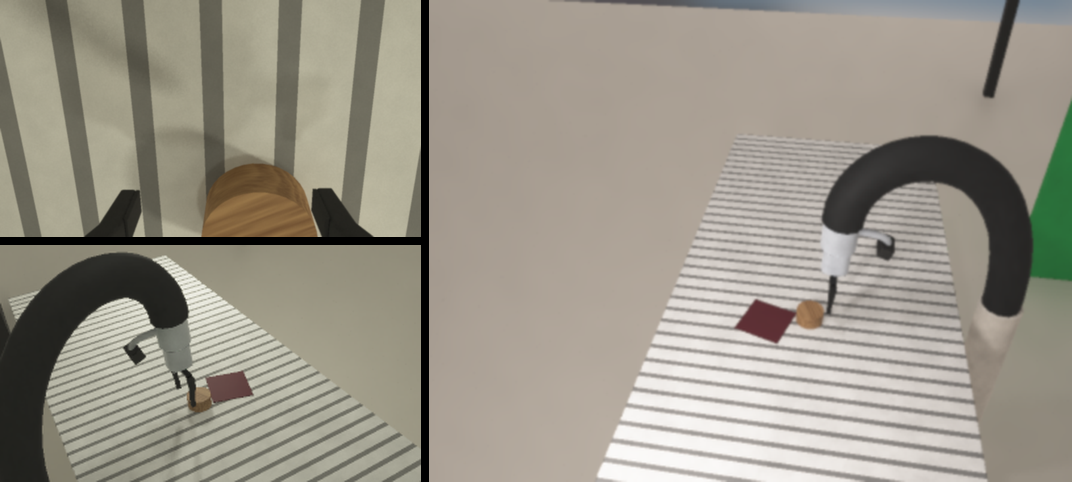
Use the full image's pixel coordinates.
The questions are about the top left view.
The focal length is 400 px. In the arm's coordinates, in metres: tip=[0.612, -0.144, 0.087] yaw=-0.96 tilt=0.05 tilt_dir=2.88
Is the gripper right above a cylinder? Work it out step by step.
Cylinder: pixel (257, 205)
Spot straight below the gripper: (228, 147)
Error right in the picture ~ 0.014 m
Error up in the picture ~ -0.016 m
Picture right, in the arm's axes = (cos(yaw), sin(yaw)) = (cos(-0.96), sin(-0.96)) = (0.574, -0.819)
Picture up, in the arm's axes = (-sin(yaw), cos(yaw)) = (0.819, 0.574)
Move = error right * picture right + error up * picture up = 0.014 * (0.574, -0.819) + (-0.016) * (0.819, 0.574) = (-0.005, -0.021) m
New position = tip + move = (0.612, -0.144) + (-0.005, -0.021) = (0.607, -0.165) m
Distance to move = sqrt((-0.005)**2 + (-0.021)**2) = 0.022 m
Lined up (within 0.02 m)? 0.022 >= 0.02, so no
